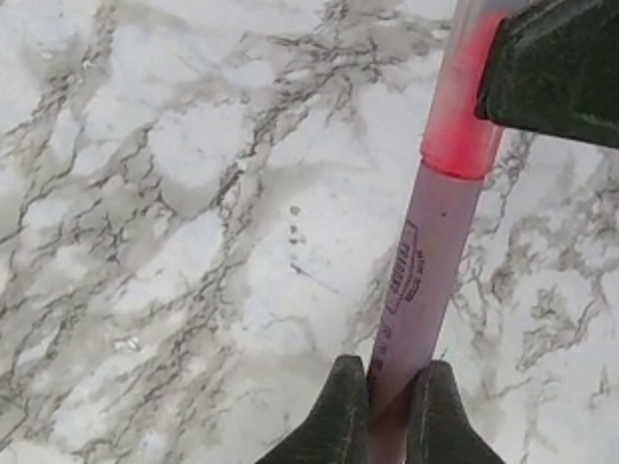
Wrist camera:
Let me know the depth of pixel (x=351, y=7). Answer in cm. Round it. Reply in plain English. Pixel (x=351, y=7) is at a depth of 54 centimetres.
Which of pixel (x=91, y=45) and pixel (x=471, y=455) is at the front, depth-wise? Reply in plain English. In the comparison between pixel (x=91, y=45) and pixel (x=471, y=455), the closer to the camera is pixel (x=471, y=455).
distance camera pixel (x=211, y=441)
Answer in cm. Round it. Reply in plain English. The camera is separated from pixel (x=211, y=441) by 37 centimetres.
